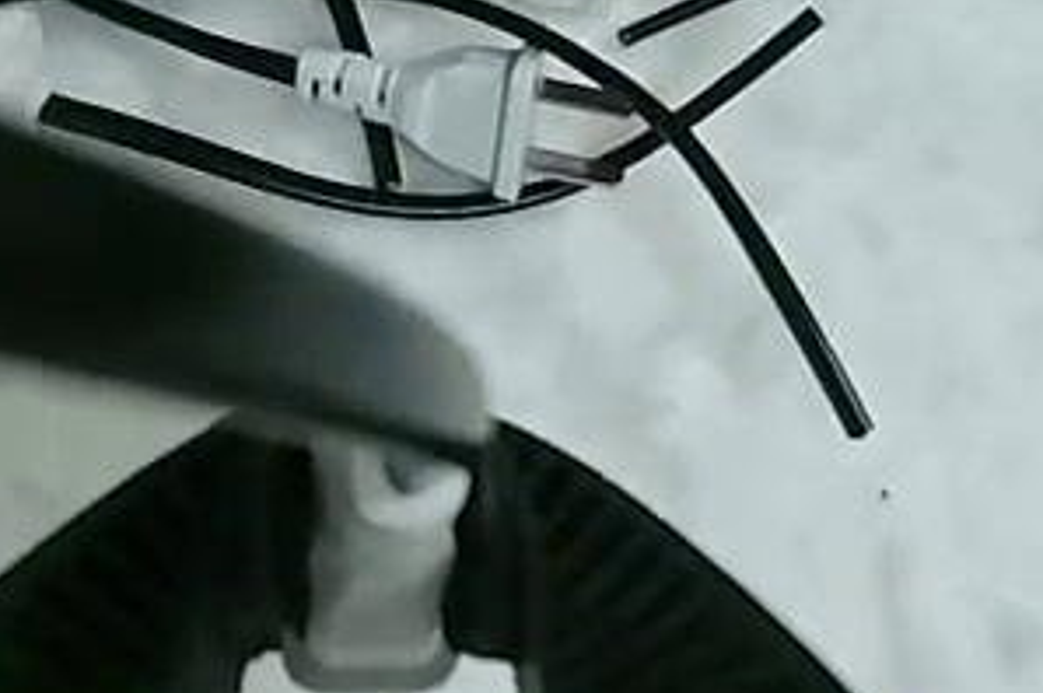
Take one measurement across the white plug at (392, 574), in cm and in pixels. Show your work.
Real span ≈ 1.1 cm
Endpoints: (310, 563), (449, 582)
Span in the image = √((449 − 310)² + (582 − 563)²) = 140 px
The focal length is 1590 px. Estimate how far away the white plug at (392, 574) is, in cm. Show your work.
Distance from the camera = focal length × real span / span in the image = 1590 × 1.1 / 140 = 12.5 cm
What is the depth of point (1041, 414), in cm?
24.7
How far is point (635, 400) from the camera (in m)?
0.243
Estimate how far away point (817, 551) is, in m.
0.233
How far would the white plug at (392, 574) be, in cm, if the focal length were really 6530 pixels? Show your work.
Distance from the camera = focal length × real span / span in the image = 6530 × 1.1 / 140 = 51.3 cm
